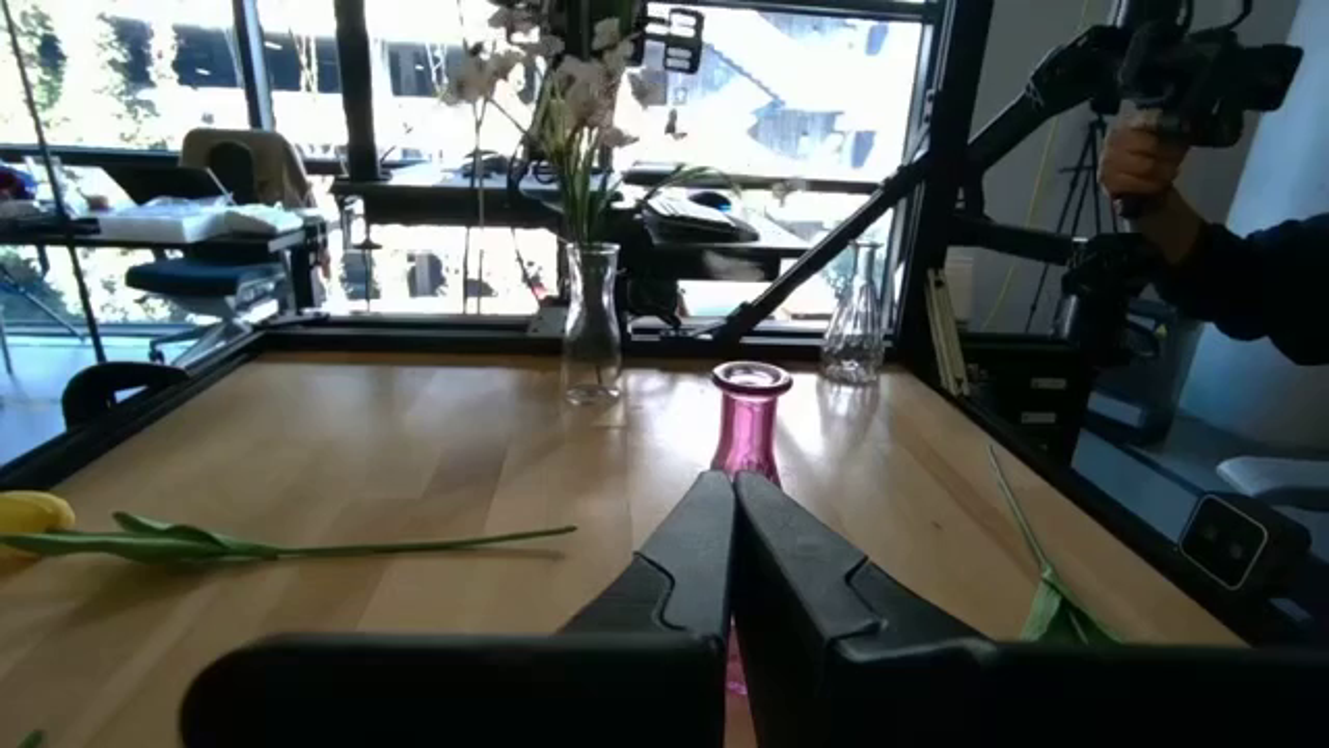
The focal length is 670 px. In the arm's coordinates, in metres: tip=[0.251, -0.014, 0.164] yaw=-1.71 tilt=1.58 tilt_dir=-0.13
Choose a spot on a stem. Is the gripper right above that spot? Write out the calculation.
Stem: pixel (324, 551)
Spot straight below the gripper: below the picture
Error right in the picture: about -0.210 m
Error up in the picture: about 0.242 m
Picture right, in the arm's axes = (cos(yaw), sin(yaw)) = (cos(-1.71), sin(-1.71)) = (-0.139, -0.990)
Picture up, in the arm's axes = (-sin(yaw), cos(yaw)) = (0.990, -0.139)
Move = error right * picture right + error up * picture up = -0.210 * (-0.139, -0.990) + 0.242 * (0.990, -0.139) = (0.269, 0.174) m
Target = tip + move = (0.251, -0.014) + (0.269, 0.174) = (0.520, 0.160) m
Length of the move = sqrt(0.269^2 + 0.174^2) = 0.320 m
Lined up (within 0.02 m)? 0.320 >= 0.02, so no
